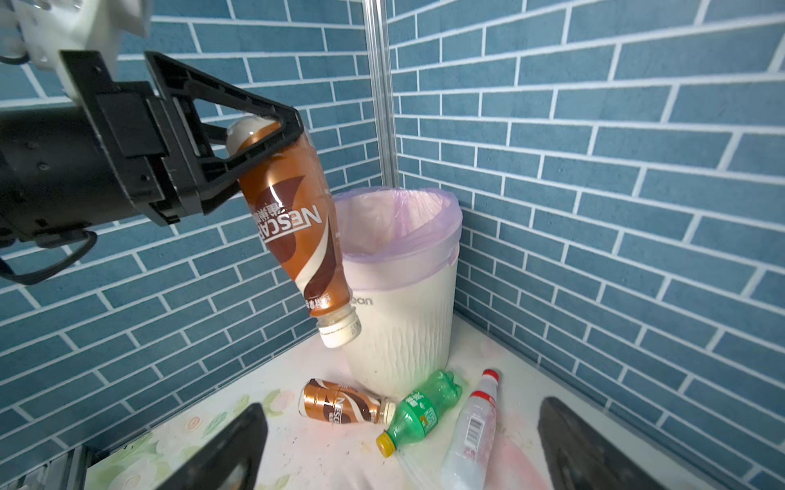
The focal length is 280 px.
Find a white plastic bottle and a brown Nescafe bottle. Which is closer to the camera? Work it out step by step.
White plastic bottle: at (464, 466), depth ≈ 37.5 cm
Brown Nescafe bottle: at (284, 188), depth ≈ 17.7 cm
Comparison: 17.7 < 37.5
Closer to the camera: brown Nescafe bottle
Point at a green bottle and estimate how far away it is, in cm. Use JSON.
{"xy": [426, 404], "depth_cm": 44.9}
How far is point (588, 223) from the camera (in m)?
0.41
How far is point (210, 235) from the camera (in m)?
0.52
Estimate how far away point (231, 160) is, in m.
0.15
